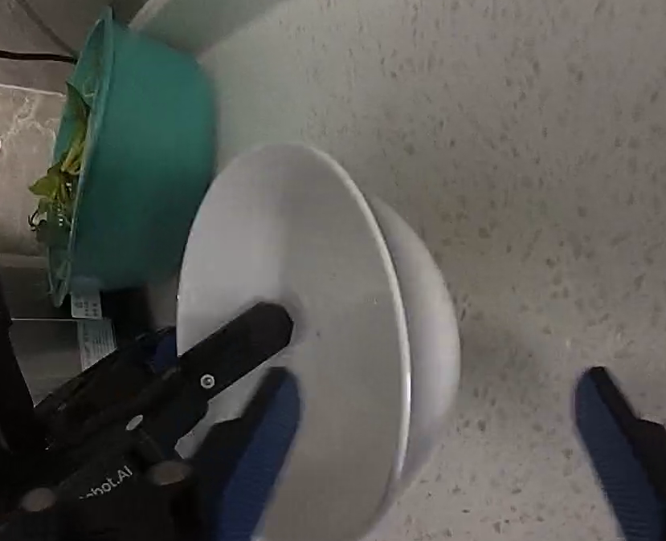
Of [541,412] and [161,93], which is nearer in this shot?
[541,412]

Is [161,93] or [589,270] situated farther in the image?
[161,93]

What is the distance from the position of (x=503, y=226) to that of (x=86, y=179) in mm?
210

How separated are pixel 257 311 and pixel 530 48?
0.131m

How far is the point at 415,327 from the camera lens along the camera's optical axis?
105mm

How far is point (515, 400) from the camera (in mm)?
135

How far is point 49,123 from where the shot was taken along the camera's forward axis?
48.3 centimetres

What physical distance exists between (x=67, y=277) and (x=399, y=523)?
0.235 meters

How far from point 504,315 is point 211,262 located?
0.351ft

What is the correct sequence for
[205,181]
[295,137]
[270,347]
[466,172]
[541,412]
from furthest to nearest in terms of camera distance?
[205,181] > [295,137] > [270,347] > [466,172] > [541,412]

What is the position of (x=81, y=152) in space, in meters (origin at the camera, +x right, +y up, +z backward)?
(-0.163, 0.070, -0.279)

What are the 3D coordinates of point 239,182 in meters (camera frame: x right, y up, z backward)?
(-0.033, 0.030, -0.167)

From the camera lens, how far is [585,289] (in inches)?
4.70

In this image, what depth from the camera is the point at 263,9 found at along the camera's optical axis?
26.3 centimetres

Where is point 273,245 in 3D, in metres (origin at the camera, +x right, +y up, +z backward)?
(-0.022, 0.009, -0.178)

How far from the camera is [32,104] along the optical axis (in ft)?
1.529

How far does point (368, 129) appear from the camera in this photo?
0.188m

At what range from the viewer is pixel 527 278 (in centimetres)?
13.3

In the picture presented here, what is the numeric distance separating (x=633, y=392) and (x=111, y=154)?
25.2 centimetres

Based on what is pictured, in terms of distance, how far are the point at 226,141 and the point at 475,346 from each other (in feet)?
0.668

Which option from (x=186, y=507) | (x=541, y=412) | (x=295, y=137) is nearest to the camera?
(x=186, y=507)

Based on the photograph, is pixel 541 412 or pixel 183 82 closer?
pixel 541 412

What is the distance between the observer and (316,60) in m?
0.219
